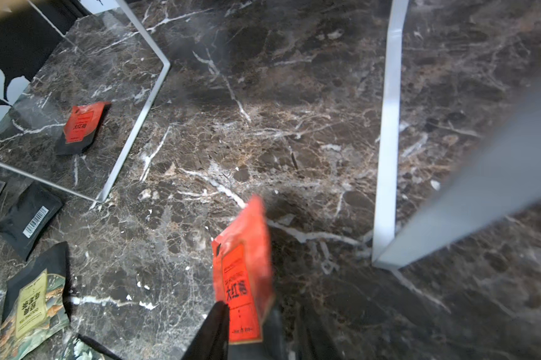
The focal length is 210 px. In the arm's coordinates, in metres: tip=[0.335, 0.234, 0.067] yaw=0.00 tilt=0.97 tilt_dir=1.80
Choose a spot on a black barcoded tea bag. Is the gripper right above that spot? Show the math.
Black barcoded tea bag: pixel (36, 206)
Going straight down, the gripper lands at: (286, 306)
Error right in the picture ≈ -0.319 m
Error up in the picture ≈ 0.104 m
Picture right, in the arm's axes = (cos(yaw), sin(yaw)) = (cos(0.00), sin(0.00)) = (1.000, 0.000)
Picture up, in the arm's axes = (-sin(yaw), cos(yaw)) = (0.000, 1.000)
Move = error right · picture right + error up · picture up = -0.319 · (1.000, 0.000) + 0.104 · (0.000, 1.000) = (-0.319, 0.104) m
New position = tip + move = (0.335, 0.234) + (-0.319, 0.104) = (0.016, 0.338) m
Length of the move = √((-0.319)² + 0.104²) = 0.336 m
Lined up (within 0.02 m)? 0.336 ≥ 0.02, so no
